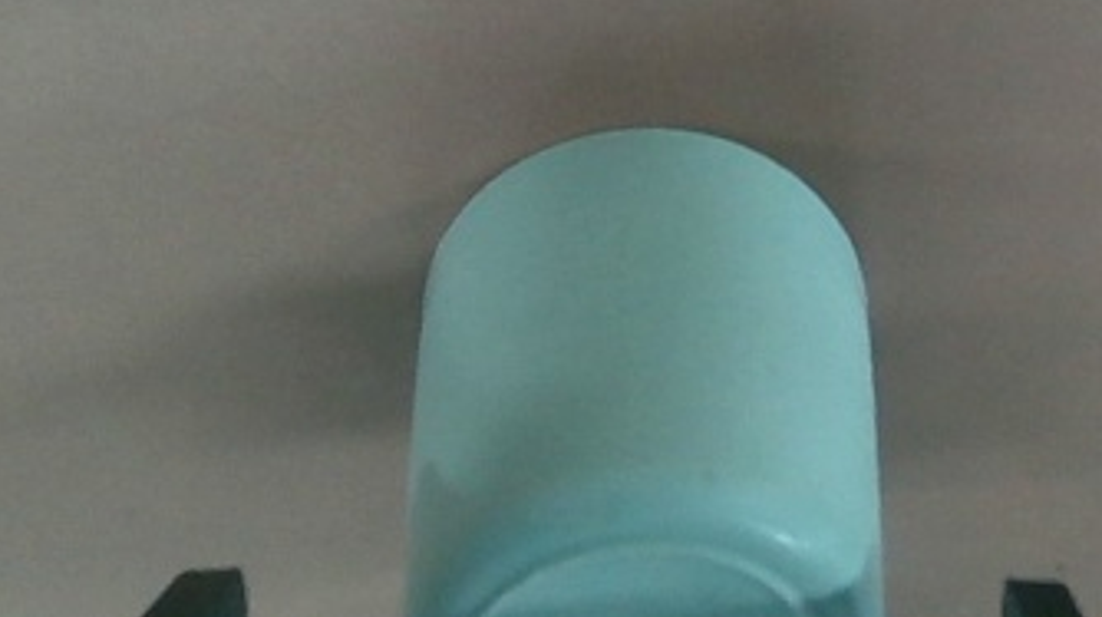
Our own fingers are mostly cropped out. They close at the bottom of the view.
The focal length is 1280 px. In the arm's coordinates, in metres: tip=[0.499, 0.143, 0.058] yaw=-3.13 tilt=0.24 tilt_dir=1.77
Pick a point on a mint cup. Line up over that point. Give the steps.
Mint cup: pixel (641, 575)
Where the gripper would land: (636, 608)
Gap right in the picture ~ 0.001 m
Gap up in the picture ~ 0.022 m
Picture right, in the arm's axes = (cos(yaw), sin(yaw)) = (cos(-3.13), sin(-3.13)) = (-1.000, -0.012)
Picture up, in the arm's axes = (-sin(yaw), cos(yaw)) = (0.012, -1.000)
Move = gap right * picture right + gap up * picture up = 0.001 * (-1.000, -0.012) + 0.022 * (0.012, -1.000) = (-0.001, -0.022) m
New position = tip + move = (0.499, 0.143) + (-0.001, -0.022) = (0.498, 0.121) m
Length of the move = sqrt((-0.001)**2 + (-0.022)**2) = 0.022 m
Lined up already (within 0.02 m)? 0.022 >= 0.02, so no
